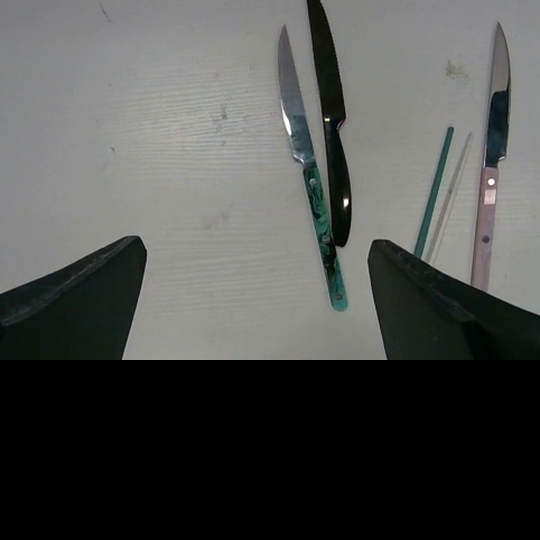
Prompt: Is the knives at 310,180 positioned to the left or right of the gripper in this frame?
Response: right

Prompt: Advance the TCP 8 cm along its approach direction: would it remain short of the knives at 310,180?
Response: Yes.

